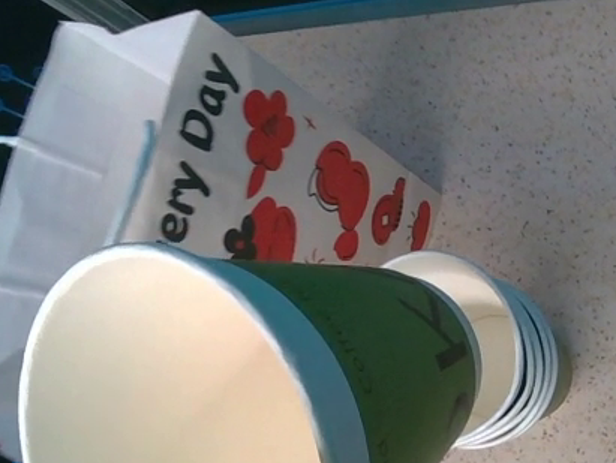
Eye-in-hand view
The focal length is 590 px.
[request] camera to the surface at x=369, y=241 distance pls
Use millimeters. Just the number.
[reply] 389
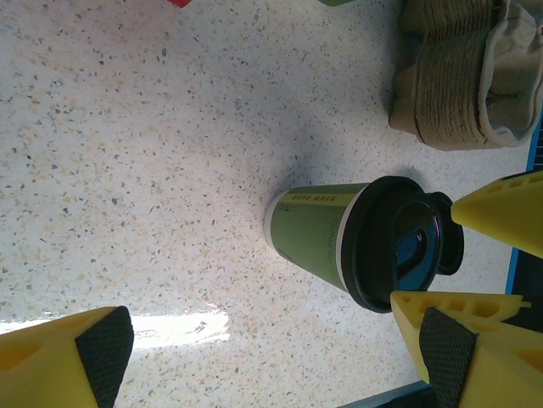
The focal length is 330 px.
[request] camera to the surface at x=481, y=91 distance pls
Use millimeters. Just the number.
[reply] 270
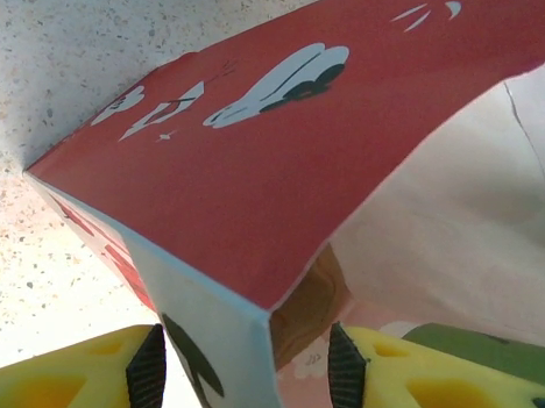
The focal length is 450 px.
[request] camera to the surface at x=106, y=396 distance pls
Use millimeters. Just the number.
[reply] 62
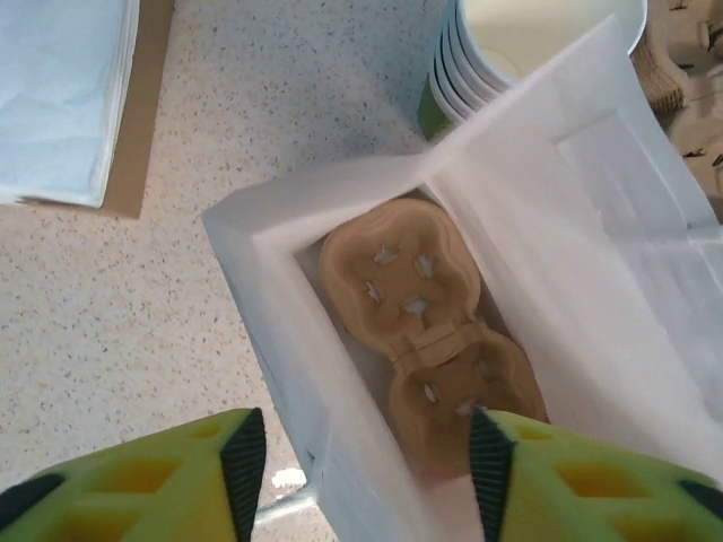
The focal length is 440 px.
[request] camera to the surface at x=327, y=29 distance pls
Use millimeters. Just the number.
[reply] 366
